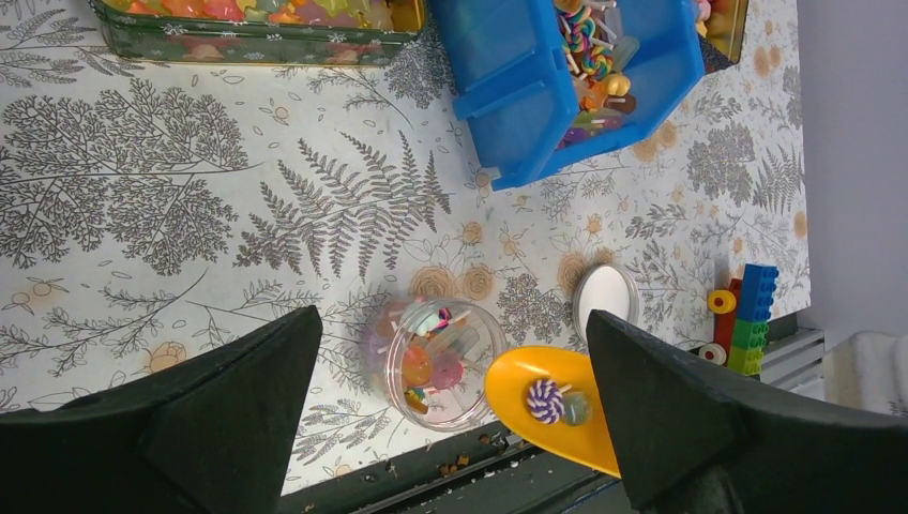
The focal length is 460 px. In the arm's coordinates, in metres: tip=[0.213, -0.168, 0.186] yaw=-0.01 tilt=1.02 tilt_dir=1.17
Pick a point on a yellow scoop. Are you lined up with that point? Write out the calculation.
Yellow scoop: at (525, 364)
Spot straight below the gripper: (307, 297)
Error right in the picture ≈ 0.104 m
Error up in the picture ≈ -0.039 m
Picture right, in the arm's axes = (cos(yaw), sin(yaw)) = (cos(-0.01), sin(-0.01)) = (1.000, -0.010)
Picture up, in the arm's axes = (-sin(yaw), cos(yaw)) = (0.010, 1.000)
Move = error right × picture right + error up × picture up = 0.104 × (1.000, -0.010) + (-0.039) × (0.010, 1.000) = (0.104, -0.040) m
Goal = tip + move = (0.213, -0.168) + (0.104, -0.040) = (0.317, -0.208) m
Distance to move = √(0.104² + (-0.040)²) = 0.111 m
Lined up (within 0.02 m)? 0.111 ≥ 0.02, so no
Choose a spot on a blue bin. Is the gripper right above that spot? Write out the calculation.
Blue bin: at (515, 104)
Spot straight below the gripper: (307, 297)
Error right in the picture ≈ 0.113 m
Error up in the picture ≈ 0.126 m
Picture right, in the arm's axes = (cos(yaw), sin(yaw)) = (cos(-0.01), sin(-0.01)) = (1.000, -0.010)
Picture up, in the arm's axes = (-sin(yaw), cos(yaw)) = (0.010, 1.000)
Move = error right × picture right + error up × picture up = 0.113 × (1.000, -0.010) + 0.126 × (0.010, 1.000) = (0.114, 0.125) m
Goal = tip + move = (0.213, -0.168) + (0.114, 0.125) = (0.327, -0.043) m
Distance to move = √(0.114² + 0.125²) = 0.169 m
Lined up (within 0.02 m)? 0.169 ≥ 0.02, so no
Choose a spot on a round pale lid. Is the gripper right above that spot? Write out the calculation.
Round pale lid: at (606, 289)
Spot straight below the gripper: (307, 297)
Error right in the picture ≈ 0.282 m
Error up in the picture ≈ 0.002 m
Picture right, in the arm's axes = (cos(yaw), sin(yaw)) = (cos(-0.01), sin(-0.01)) = (1.000, -0.010)
Picture up, in the arm's axes = (-sin(yaw), cos(yaw)) = (0.010, 1.000)
Move = error right × picture right + error up × picture up = 0.282 × (1.000, -0.010) + 0.002 × (0.010, 1.000) = (0.282, -0.001) m
Goal = tip + move = (0.213, -0.168) + (0.282, -0.001) = (0.495, -0.169) m
Distance to move = √(0.282² + (-0.001)²) = 0.282 m
Lined up (within 0.02 m)? 0.282 ≥ 0.02, so no
